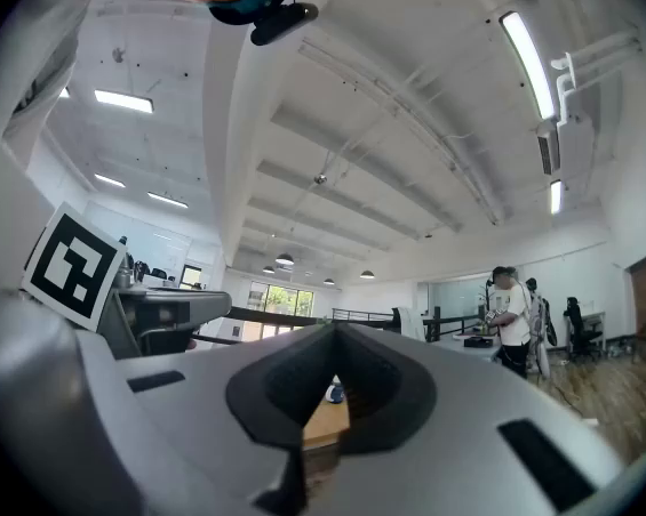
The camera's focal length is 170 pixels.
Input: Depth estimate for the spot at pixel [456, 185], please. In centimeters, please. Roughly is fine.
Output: approx. 280 centimeters
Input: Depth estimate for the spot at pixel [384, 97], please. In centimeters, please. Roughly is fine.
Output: approx. 144 centimeters
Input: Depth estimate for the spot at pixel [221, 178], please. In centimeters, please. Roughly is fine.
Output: approx. 153 centimeters
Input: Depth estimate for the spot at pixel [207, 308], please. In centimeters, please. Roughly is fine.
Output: approx. 16 centimeters
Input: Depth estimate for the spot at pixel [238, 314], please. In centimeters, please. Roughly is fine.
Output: approx. 111 centimeters
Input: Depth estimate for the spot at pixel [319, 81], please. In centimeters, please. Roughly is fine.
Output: approx. 153 centimeters
